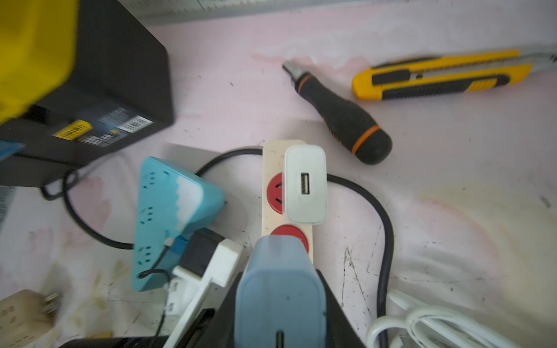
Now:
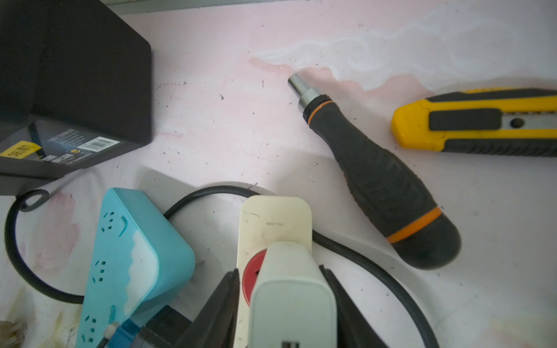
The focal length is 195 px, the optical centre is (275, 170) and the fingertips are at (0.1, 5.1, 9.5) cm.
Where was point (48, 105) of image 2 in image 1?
[114, 86]
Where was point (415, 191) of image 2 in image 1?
[365, 117]
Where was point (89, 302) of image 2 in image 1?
[141, 238]
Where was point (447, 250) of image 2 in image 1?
[383, 147]
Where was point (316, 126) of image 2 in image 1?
[304, 92]
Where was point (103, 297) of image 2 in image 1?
[154, 229]
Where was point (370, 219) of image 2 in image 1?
[342, 141]
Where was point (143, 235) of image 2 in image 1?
[185, 177]
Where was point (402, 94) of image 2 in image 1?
[358, 70]
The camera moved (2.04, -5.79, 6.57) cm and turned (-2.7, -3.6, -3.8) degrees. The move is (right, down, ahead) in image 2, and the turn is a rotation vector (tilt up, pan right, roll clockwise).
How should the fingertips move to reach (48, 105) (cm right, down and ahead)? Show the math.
In image 1: (114, 86)
Lens distortion: small
With the camera's turn undone = (114, 86) rotated by (2.7, 3.6, 3.8) degrees = (136, 69)
Parallax in x = 136 − 48 = 88 px
Pixels from centre = 136 − 275 = -139 px
Depth = (focal length × move right − pixels from centre × move ahead) / parallax = (195 × 2.04 − (-139) × 6.57) / 88 = (397.8 − (-913.23)) / 88 = 1311.03 / 88 = 14.9 cm
Right of the camera ≈ -17.4 cm
Down from the camera ≈ -4.6 cm
Offset = (right, down, depth) − fingertips = (-17.4, -4.6, 14.9) − (0.1, 5.1, 9.5) = (-17.5, -9.7, 5.4) cm
If I closed now, would that point be between the fingertips? no
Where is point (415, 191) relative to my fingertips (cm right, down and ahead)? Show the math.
In image 1: (365, 117)
Lens distortion: small, but non-square pixels can throw off triangulation
Depth ≈ 10.5 cm
Right of the camera = (x − centre x) × depth / focal length = (415 − 275) × 10.5 / 195 = 7.5 cm
Down from the camera = (y − centre y) × depth / focal length = (191 − 170) × 10.5 / 195 = 1.1 cm
Offset = (right, down, depth) − fingertips = (7.5, 1.1, 10.5) − (0.1, 5.1, 9.5) = (7.4, -4.0, 1.0) cm
If I closed now, would that point be between the fingertips? no
